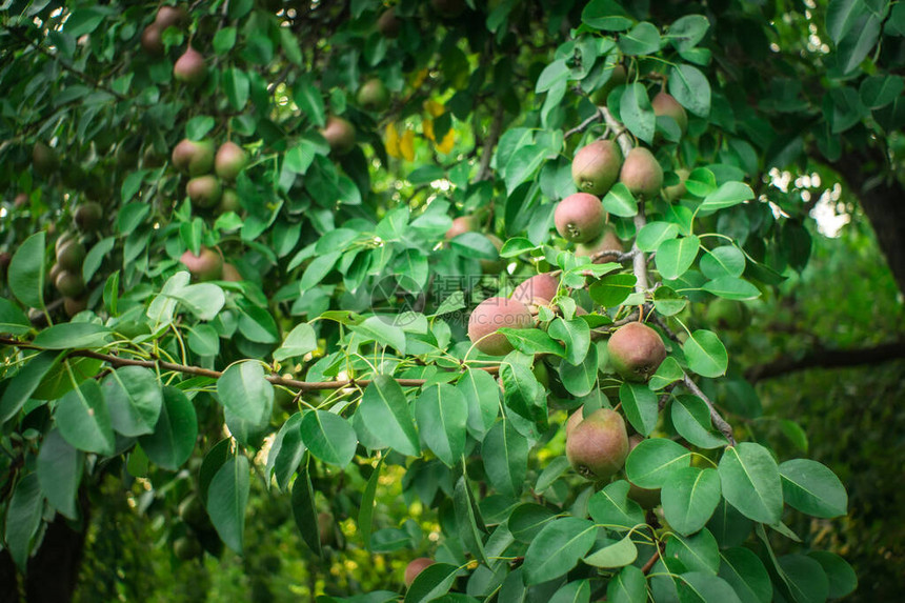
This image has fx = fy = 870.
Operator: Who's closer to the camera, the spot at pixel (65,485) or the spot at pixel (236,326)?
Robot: The spot at pixel (65,485)
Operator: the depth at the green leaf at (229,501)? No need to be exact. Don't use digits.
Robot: Sixty-eight centimetres
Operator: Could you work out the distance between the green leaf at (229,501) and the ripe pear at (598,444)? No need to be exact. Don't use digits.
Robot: Thirty-one centimetres
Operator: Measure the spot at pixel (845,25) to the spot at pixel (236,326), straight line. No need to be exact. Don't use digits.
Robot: Seventy-five centimetres
